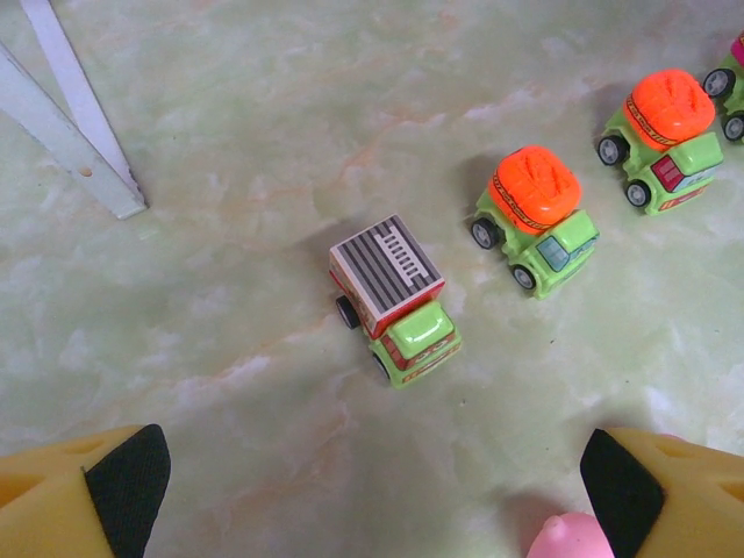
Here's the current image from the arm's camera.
Trimming one side off the image so that the white shelf leg @ (56, 130) is cut out, which side goes, the right or left?
Left.
With scissors working up from the picture's bottom, which of the grey-topped car @ (395, 297) or the white shelf leg @ (56, 130) do they reach first?
The grey-topped car.
If a robot asked for the leftmost of the grey-topped car @ (395, 297) and the pink pig @ (570, 541) picked the grey-topped car @ (395, 297), did it make a mistake?
No.
Cropping steadily from the left border, which object starts losing pixels first: the pink pig @ (570, 541) or the white shelf leg @ (56, 130)?
The white shelf leg.
